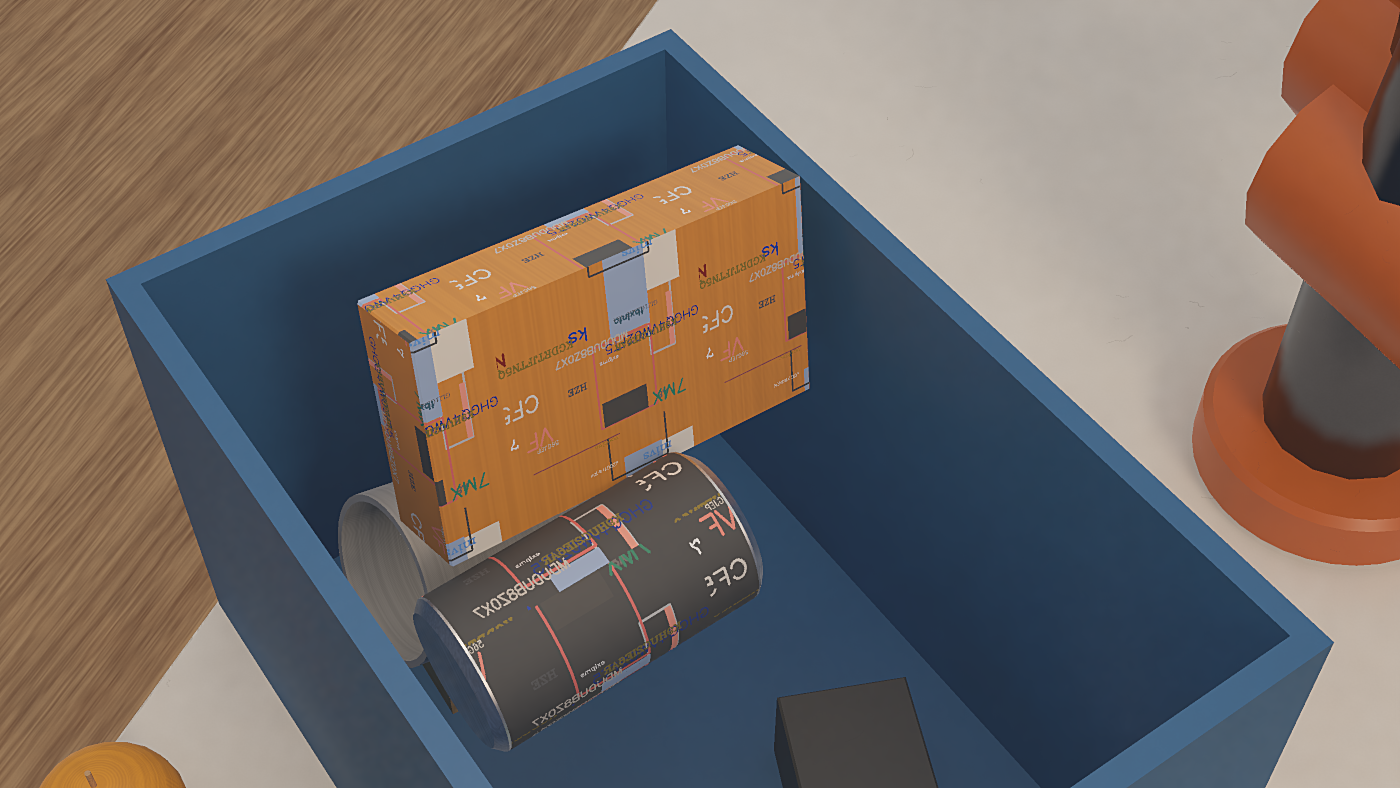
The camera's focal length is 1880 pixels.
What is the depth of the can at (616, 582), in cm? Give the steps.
Real size ~ 13.0 cm
Endpoints: (443, 686), (739, 509)
Apparent size = sqrt((739 - 443)**2 + (686 - 509)**2) = 345 px
Distance = focal length * real size / apparent size = 1880 * 13.0 / 345 = 70.8 cm
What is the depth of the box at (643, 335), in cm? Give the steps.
Real size ~ 17.8 cm
Endpoints: (385, 441), (803, 270)
Apparent size = sqrt((803 - 385)**2 + (441 - 270)**2) = 452 px
Distance = focal length * real size / apparent size = 1880 * 17.8 / 452 = 74.0 cm
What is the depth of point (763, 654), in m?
0.859
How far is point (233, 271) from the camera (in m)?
0.735
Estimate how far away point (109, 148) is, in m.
2.104
